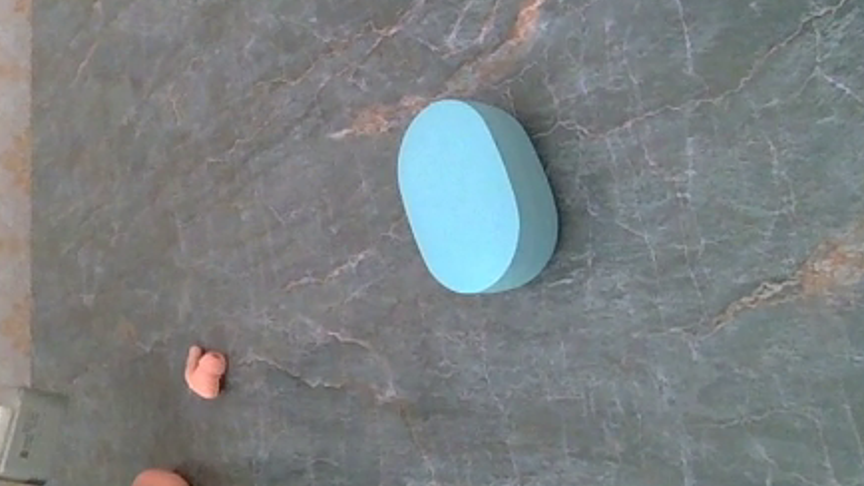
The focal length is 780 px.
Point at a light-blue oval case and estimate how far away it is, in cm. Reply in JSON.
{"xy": [478, 196], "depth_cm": 22.3}
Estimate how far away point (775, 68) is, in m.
0.183
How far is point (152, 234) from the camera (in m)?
0.431
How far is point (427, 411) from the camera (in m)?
0.276
